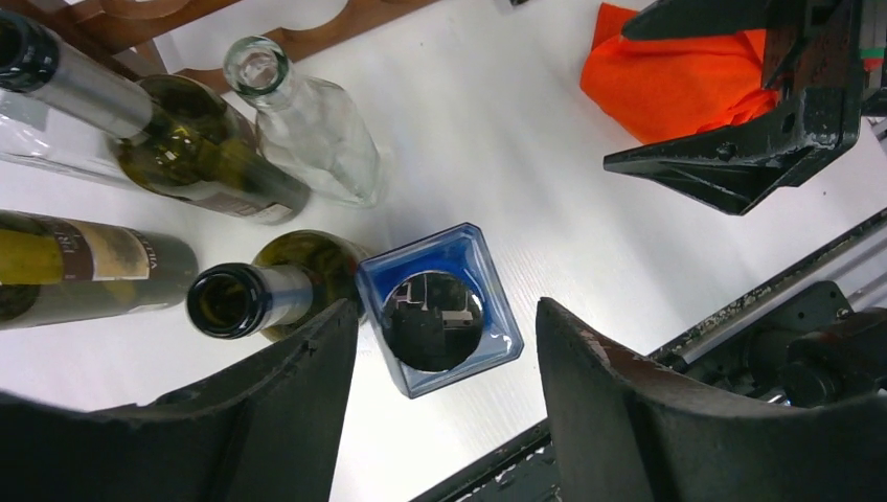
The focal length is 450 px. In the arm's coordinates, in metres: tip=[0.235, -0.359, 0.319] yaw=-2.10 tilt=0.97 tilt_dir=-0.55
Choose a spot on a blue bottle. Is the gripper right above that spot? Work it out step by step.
Blue bottle: pixel (429, 287)
Going straight down, the gripper lands at: (444, 308)
Offset right in the picture ≈ -0.004 m
Offset up in the picture ≈ 0.007 m
Picture right, in the arm's axes = (cos(yaw), sin(yaw)) = (cos(-2.10), sin(-2.10)) = (-0.505, -0.863)
Picture up, in the arm's axes = (-sin(yaw), cos(yaw)) = (0.863, -0.505)
Move = offset right × picture right + offset up × picture up = -0.004 × (-0.505, -0.863) + 0.007 × (0.863, -0.505) = (0.008, 0.000) m
New position = tip + move = (0.235, -0.359) + (0.008, 0.000) = (0.243, -0.359) m
Length of the move = √(0.008² + 0.000²) = 0.008 m
Lined up (within 0.02 m)? 0.008 < 0.02, so yes
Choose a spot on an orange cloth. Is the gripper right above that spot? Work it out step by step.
Orange cloth: pixel (676, 88)
Going straight down, the gripper lands at: (444, 308)
Offset right in the picture ≈ 0.219 m
Offset up in the picture ≈ 0.188 m
Picture right, in the arm's axes = (cos(yaw), sin(yaw)) = (cos(-2.10), sin(-2.10)) = (-0.505, -0.863)
Picture up, in the arm's axes = (-sin(yaw), cos(yaw)) = (0.863, -0.505)
Move = offset right × picture right + offset up × picture up = 0.219 × (-0.505, -0.863) + 0.188 × (0.863, -0.505) = (0.052, -0.284) m
New position = tip + move = (0.235, -0.359) + (0.052, -0.284) = (0.287, -0.643) m
Length of the move = √(0.052² + (-0.284)²) = 0.289 m
Lined up (within 0.02 m)? 0.289 ≥ 0.02, so no
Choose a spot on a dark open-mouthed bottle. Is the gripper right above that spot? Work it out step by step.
Dark open-mouthed bottle: pixel (189, 157)
Going straight down, the gripper lands at: (444, 308)
Offset right in the picture ≈ -0.144 m
Offset up in the picture ≈ 0.085 m
Picture right, in the arm's axes = (cos(yaw), sin(yaw)) = (cos(-2.10), sin(-2.10)) = (-0.505, -0.863)
Picture up, in the arm's axes = (-sin(yaw), cos(yaw)) = (0.863, -0.505)
Move = offset right × picture right + offset up × picture up = -0.144 × (-0.505, -0.863) + 0.085 × (0.863, -0.505) = (0.146, 0.081) m
New position = tip + move = (0.235, -0.359) + (0.146, 0.081) = (0.381, -0.278) m
Length of the move = √(0.146² + 0.081²) = 0.167 m
Lined up (within 0.02 m)? 0.167 ≥ 0.02, so no
